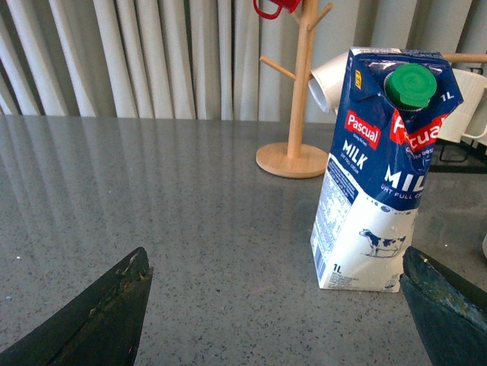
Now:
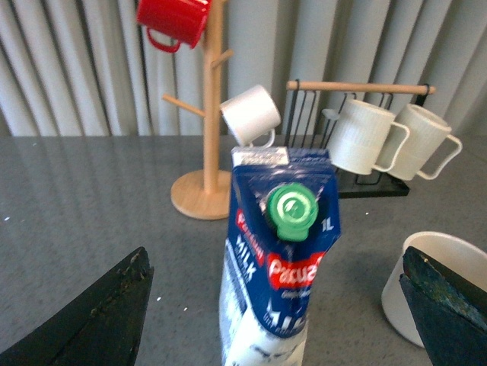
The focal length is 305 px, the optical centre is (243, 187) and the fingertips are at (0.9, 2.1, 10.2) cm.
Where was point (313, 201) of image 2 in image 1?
[433, 78]
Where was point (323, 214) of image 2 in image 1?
[441, 92]
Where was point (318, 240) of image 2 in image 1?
[439, 107]
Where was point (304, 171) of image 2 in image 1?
[421, 59]
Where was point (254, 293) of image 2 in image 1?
[367, 175]
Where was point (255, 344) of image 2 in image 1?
[365, 229]
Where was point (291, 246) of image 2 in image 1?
[411, 116]
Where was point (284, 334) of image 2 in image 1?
[402, 200]
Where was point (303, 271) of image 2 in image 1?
[425, 134]
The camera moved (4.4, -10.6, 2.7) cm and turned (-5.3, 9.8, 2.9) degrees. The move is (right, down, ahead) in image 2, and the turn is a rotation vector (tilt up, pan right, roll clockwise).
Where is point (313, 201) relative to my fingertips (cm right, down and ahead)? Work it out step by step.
In image 1: (433, 78)
Lens distortion: small
Corrected for the turn = (433, 78) rotated by (5.3, -9.8, -2.9) degrees = (367, 48)
Parallax in y = 48 - 201 = -153 px
Pixels from centre = 48 - 187 = -139 px
Depth = (focal length * move down - pixels from centre * move ahead) / parallax = (305 * (-10.6) - (-139) * 2.7) / (-153) = (-3233 - (-375.3)) / (-153) = -2857.7 / (-153) = 18.7 cm
Right of the camera = (x - centre x) * depth / focal length = (313 - 243) * 18.7 / 305 = 4.3 cm
Down from the camera = (y - centre y) * depth / focal length = (201 - 187) * 18.7 / 305 = 0.9 cm
Offset = (right, down, depth) - fingertips = (4.3, 0.9, 18.7) - (0.9, 2.1, 10.2) = (3.4, -1.2, 8.5) cm
Would closing now pinch that exact spot? no
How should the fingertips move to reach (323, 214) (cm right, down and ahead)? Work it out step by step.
In image 1: (441, 92)
Lens distortion: small
Corrected for the turn = (441, 92) rotated by (5.3, -9.8, -2.9) degrees = (373, 62)
Parallax in y = 62 - 214 = -152 px
Pixels from centre = 62 - 187 = -125 px
Depth = (focal length * move down - pixels from centre * move ahead) / parallax = (305 * (-10.6) - (-125) * 2.7) / (-152) = (-3233 - (-337.5)) / (-152) = -2895.5 / (-152) = 19.0 cm
Right of the camera = (x - centre x) * depth / focal length = (323 - 243) * 19.0 / 305 = 5.0 cm
Down from the camera = (y - centre y) * depth / focal length = (214 - 187) * 19.0 / 305 = 1.7 cm
Offset = (right, down, depth) - fingertips = (5.0, 1.7, 19.0) - (0.9, 2.1, 10.2) = (4.1, -0.4, 8.8) cm
Would closing now pinch that exact spot? no
